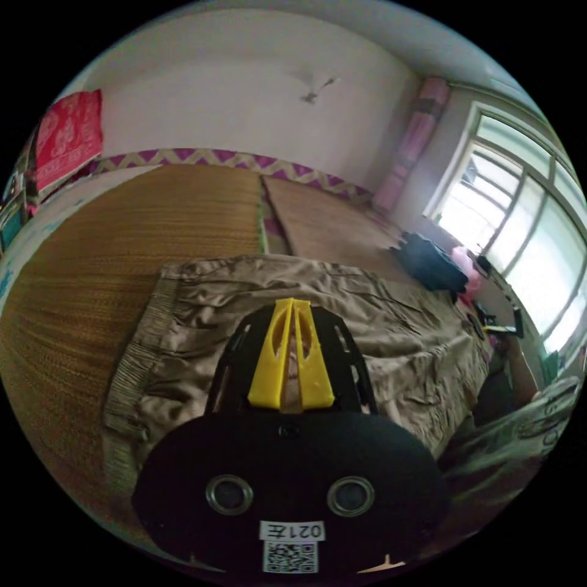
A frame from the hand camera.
What's farther from the viewpoint: the surface at [235, 172] or the surface at [348, 235]? Answer: the surface at [235, 172]
Find the depth of the surface at [257, 173]. Answer in m. Answer: 1.49 m
Quick one: depth of the surface at [305, 206], in m? Answer: 1.07 m
